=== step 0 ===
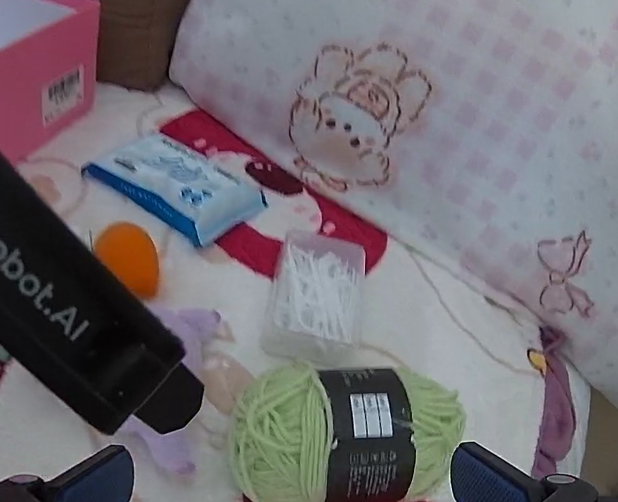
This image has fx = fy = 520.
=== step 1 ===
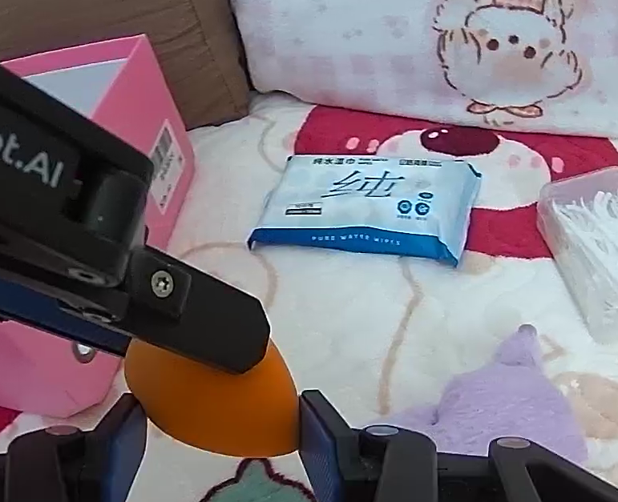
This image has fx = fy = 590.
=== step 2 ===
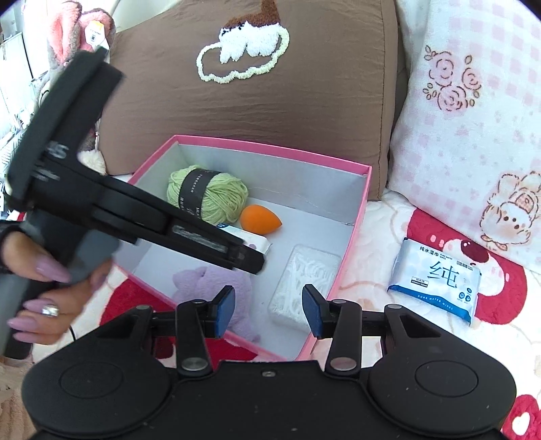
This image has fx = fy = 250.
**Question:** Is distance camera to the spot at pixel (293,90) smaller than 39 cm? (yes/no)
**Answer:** Yes.

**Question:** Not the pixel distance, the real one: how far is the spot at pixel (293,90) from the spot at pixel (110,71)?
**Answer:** 22.7 cm.

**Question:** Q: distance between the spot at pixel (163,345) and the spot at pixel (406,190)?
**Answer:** 38.2 cm.

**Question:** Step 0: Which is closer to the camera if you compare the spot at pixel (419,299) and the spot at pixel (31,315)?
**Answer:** The spot at pixel (31,315).

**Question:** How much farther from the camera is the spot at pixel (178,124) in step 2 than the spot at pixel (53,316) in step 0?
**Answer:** 29.8 cm.

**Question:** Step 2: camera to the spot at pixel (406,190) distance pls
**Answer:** 31.3 cm.

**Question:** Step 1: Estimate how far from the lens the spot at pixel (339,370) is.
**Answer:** 28.8 cm.

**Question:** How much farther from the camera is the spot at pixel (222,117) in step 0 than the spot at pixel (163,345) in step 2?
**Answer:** 19.9 cm.

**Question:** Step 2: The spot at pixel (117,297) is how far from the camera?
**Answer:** 31.7 cm.

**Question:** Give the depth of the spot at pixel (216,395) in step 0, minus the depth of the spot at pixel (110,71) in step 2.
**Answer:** 20.8 cm.

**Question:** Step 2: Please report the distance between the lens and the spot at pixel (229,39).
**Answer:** 26.3 cm.

